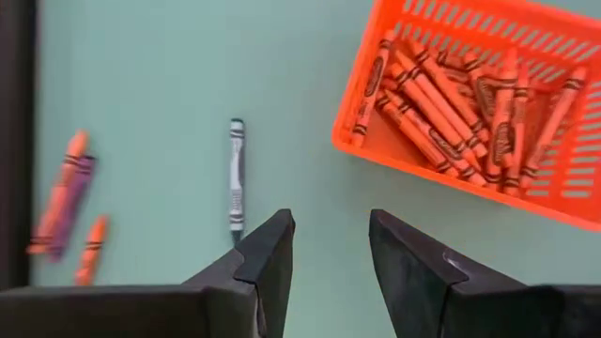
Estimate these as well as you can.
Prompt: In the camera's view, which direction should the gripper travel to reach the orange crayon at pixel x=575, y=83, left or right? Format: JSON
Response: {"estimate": "right"}

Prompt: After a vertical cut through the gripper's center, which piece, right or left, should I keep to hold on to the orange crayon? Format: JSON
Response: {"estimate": "right"}

